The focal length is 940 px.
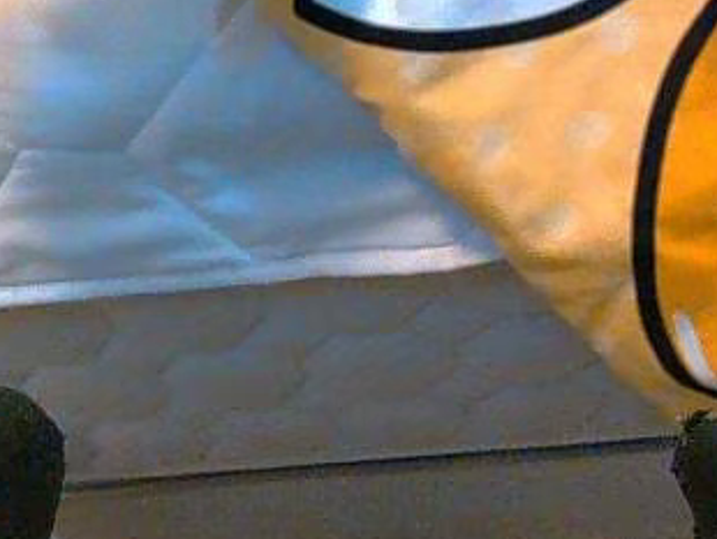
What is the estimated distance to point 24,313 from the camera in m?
0.37

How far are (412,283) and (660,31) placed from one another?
0.12 metres

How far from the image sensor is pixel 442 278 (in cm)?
34.0

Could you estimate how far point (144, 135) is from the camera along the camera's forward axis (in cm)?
30.9

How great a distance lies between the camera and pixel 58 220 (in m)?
0.33

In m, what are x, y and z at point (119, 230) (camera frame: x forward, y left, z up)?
(0.327, 0.084, 0.014)

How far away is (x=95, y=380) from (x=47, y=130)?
141 mm

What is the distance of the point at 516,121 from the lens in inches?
10.65

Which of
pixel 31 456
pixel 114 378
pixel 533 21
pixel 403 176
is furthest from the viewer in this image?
pixel 114 378

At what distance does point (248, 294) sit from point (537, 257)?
0.372ft

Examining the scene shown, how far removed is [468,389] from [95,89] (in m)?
0.21

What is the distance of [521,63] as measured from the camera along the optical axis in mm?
266

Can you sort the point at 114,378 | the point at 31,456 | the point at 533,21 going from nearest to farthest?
the point at 31,456 < the point at 533,21 < the point at 114,378

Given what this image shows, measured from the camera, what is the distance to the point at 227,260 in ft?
1.09

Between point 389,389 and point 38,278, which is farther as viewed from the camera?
point 389,389

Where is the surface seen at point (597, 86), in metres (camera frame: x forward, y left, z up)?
(0.265, -0.064, 0.049)

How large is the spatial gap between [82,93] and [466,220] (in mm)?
132

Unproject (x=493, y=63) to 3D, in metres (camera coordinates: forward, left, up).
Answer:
(0.267, -0.036, 0.056)

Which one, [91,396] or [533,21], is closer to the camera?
[533,21]

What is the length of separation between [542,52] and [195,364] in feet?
0.68

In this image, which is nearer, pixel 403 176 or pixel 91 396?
pixel 403 176

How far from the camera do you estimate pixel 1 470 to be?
84 millimetres

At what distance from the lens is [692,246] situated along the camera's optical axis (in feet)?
0.89
